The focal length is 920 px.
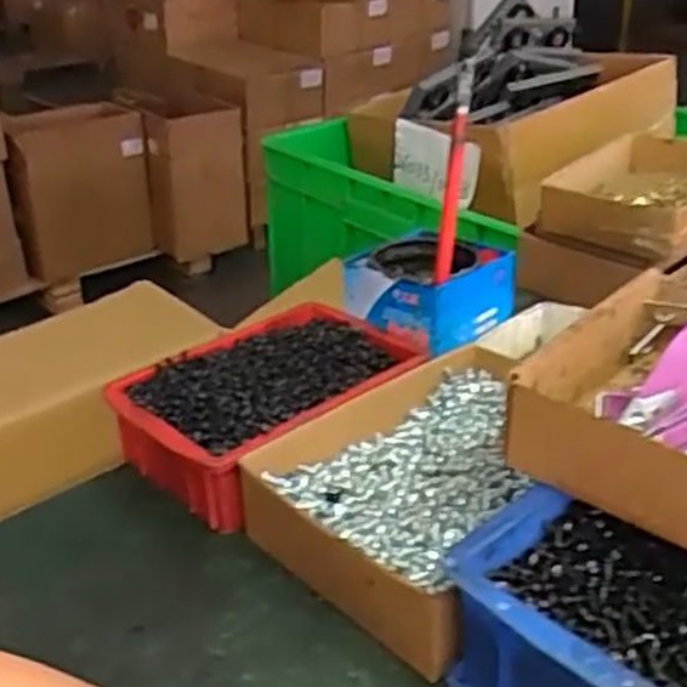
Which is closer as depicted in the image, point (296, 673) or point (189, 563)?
point (296, 673)

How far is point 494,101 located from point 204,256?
172.0cm

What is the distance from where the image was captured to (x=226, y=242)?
9.443 ft

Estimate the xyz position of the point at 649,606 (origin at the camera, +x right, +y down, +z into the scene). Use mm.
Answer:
(148, 127, 443)

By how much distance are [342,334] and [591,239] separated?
255 mm

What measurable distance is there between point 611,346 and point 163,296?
29.14 inches

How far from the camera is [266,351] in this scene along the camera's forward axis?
0.655 meters

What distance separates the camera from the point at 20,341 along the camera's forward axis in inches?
42.92

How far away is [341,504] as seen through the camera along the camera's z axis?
554 millimetres

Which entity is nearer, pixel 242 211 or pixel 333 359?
pixel 333 359

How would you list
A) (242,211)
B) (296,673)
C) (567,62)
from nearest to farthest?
1. (296,673)
2. (567,62)
3. (242,211)

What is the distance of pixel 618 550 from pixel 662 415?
0.074 metres

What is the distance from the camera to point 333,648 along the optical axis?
1.602 feet

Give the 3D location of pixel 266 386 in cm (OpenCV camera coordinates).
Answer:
(-5.1, 2.8, 60.5)

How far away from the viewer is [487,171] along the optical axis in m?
1.168

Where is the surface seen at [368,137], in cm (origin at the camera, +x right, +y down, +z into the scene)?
(3.5, -29.2, 129.5)

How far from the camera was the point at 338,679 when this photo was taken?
1.546 feet

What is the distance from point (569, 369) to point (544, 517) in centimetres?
8.5

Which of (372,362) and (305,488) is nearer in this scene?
(305,488)

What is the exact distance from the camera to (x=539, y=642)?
382 mm

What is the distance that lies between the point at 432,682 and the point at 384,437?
0.583 ft

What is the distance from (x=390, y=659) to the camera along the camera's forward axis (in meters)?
0.480

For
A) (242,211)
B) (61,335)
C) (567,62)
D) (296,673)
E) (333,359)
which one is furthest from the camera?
(242,211)
